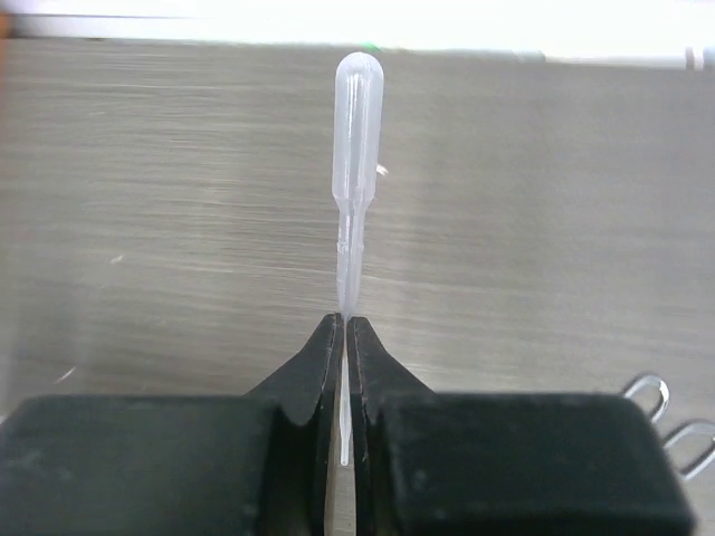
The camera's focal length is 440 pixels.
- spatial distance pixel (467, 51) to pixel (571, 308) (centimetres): 23
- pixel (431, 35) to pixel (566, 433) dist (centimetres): 41
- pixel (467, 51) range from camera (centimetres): 37
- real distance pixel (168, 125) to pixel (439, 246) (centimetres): 28
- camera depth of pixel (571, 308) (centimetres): 35
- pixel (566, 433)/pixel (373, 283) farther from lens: pixel (373, 283)
